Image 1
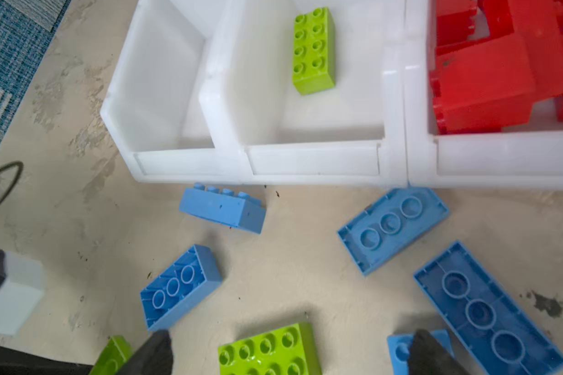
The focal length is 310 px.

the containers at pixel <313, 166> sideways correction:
17 mm to the right
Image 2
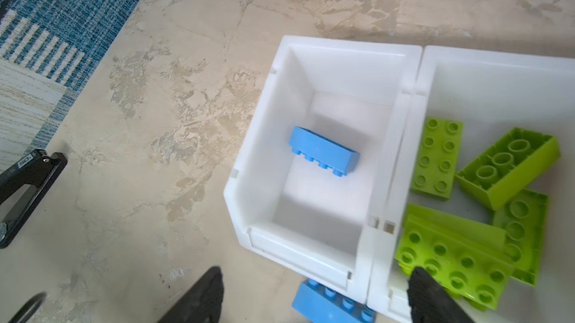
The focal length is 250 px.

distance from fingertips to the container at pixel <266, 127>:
138 mm
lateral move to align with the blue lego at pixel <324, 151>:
9 mm to the right
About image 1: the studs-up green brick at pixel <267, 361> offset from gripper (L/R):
13 mm to the left
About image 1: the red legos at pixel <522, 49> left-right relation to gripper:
right
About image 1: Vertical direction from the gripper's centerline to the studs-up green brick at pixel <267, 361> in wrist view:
down
